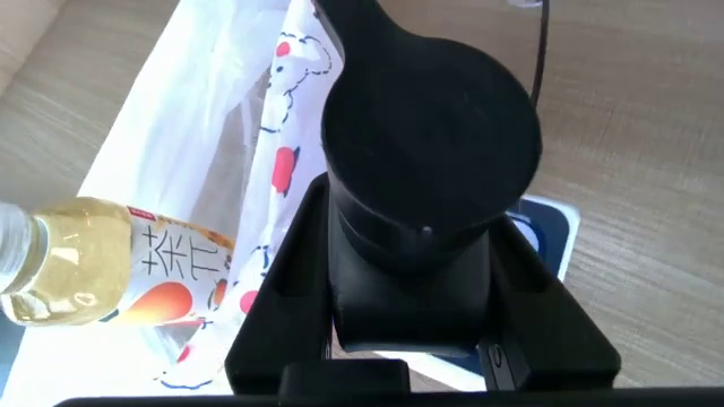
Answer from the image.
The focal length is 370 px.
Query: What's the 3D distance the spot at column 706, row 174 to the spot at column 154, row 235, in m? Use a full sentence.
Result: The distance from the spot at column 706, row 174 to the spot at column 154, row 235 is 0.323 m.
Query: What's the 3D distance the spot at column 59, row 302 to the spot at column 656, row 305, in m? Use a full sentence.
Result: The distance from the spot at column 59, row 302 to the spot at column 656, row 305 is 0.308 m.
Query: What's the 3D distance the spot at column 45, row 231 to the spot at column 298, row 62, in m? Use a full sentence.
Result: The distance from the spot at column 45, row 231 to the spot at column 298, row 62 is 0.163 m.
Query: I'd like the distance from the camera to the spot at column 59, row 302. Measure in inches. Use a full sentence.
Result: From where the picture was taken, the spot at column 59, row 302 is about 6.6 in away.
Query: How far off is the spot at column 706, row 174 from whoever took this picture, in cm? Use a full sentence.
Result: Along the camera's viewing axis, the spot at column 706, row 174 is 21.4 cm out.
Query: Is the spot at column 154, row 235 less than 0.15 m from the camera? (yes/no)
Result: no
